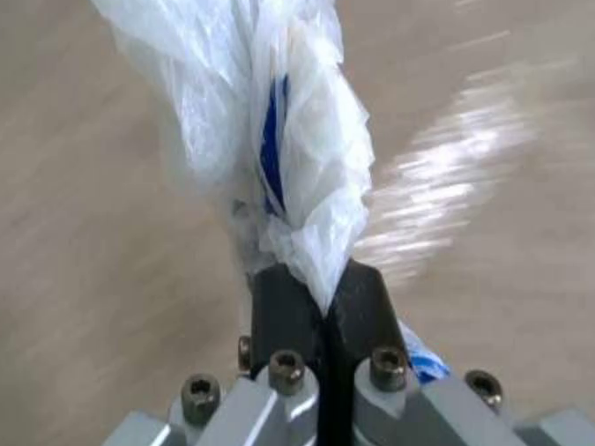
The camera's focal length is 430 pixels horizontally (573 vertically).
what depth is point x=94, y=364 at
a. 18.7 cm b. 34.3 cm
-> a
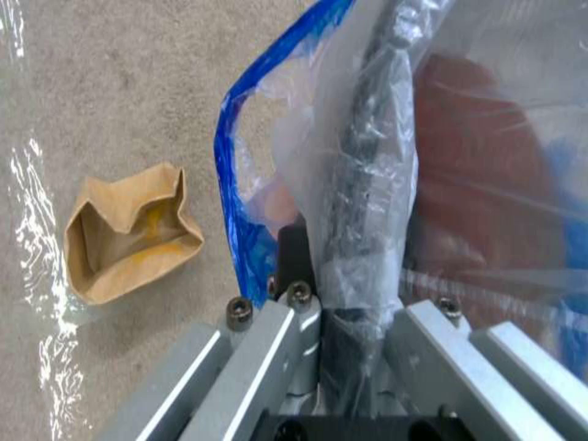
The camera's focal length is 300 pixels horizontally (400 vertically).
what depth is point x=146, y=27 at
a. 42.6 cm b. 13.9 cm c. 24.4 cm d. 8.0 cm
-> a
